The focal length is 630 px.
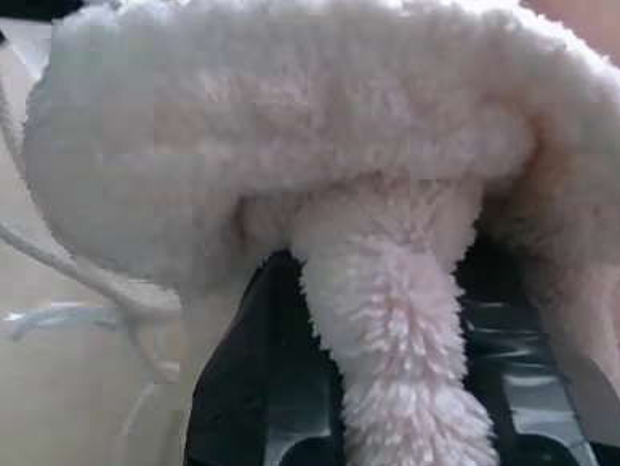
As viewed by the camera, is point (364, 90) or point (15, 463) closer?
point (364, 90)

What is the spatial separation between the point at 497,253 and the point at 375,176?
0.016 metres

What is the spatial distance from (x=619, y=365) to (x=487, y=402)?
27 mm

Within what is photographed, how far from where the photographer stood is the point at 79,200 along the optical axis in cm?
6.8

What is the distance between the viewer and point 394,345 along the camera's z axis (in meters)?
0.057

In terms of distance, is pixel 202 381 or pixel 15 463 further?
pixel 15 463

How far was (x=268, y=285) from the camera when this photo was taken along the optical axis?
6.4 centimetres

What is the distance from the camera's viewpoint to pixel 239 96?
59mm

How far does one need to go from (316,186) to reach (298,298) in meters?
0.011

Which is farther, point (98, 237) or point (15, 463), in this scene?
point (15, 463)

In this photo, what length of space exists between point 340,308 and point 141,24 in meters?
0.032

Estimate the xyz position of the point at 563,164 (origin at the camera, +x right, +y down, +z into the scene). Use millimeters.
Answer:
(25, -7, 62)

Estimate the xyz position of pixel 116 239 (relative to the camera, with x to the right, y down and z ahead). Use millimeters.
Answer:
(-22, 1, 71)

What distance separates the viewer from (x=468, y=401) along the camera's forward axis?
5.8 centimetres

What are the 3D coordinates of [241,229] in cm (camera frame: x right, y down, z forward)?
(-0.8, 0.0, 6.9)

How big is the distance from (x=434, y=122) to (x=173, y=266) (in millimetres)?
35

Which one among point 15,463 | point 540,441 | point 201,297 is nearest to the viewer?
point 540,441

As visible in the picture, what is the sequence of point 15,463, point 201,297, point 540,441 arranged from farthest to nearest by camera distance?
point 15,463
point 201,297
point 540,441

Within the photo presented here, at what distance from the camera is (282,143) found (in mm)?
60

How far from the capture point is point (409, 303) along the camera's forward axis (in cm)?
5.8

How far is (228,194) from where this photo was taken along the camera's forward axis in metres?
0.064

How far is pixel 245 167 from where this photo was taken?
0.062m
